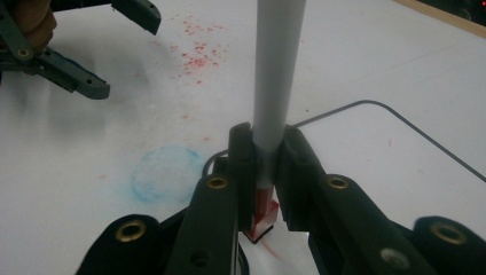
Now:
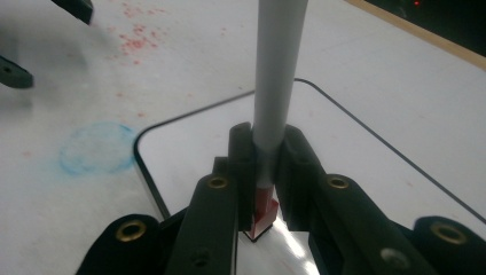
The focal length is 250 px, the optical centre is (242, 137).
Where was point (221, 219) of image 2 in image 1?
on the gripper
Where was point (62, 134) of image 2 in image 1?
[133, 157]
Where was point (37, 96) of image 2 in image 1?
[110, 116]
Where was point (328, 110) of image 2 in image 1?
[410, 139]
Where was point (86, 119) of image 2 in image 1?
[155, 142]
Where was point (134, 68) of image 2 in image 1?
[198, 87]
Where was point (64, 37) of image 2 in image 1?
[132, 56]
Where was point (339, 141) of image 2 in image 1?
[428, 177]
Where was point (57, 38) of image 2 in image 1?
[126, 57]
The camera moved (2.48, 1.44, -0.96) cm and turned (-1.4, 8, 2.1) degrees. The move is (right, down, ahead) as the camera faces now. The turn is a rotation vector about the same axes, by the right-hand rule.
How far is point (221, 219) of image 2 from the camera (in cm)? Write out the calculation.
Match in image 1: it moves with the camera, so can't triangulate
Depth by eye ≈ 5.8 cm
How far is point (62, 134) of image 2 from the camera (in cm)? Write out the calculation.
Match in image 1: (133, 157)
Lens distortion: small
Without the rotation = (133, 157) rotated by (1.4, -8, -2.1) degrees = (90, 157)
Shift in x = 90 - 62 = 28 px
Pixels from centre = 90 - 242 = -152 px
Depth = (focal length * move right - pixels from centre * move ahead) / shift = (250 * 2.48 - (-152) * (-0.96)) / 28 = (620 - 145.92) / 28 = 474.08 / 28 = 16.9 cm
